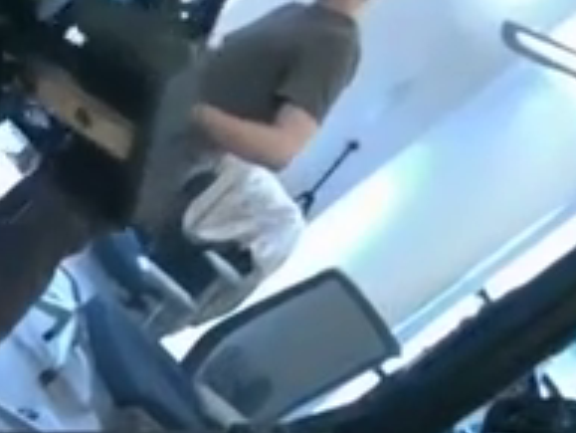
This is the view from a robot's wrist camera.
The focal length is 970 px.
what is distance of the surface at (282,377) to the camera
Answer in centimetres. 274.4cm
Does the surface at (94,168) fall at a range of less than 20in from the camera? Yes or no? yes
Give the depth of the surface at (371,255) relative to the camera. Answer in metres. 4.316m
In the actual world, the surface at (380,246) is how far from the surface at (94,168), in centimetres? 411.2cm
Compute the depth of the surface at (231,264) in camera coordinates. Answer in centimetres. 352.1cm
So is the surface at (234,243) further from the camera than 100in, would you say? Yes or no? yes
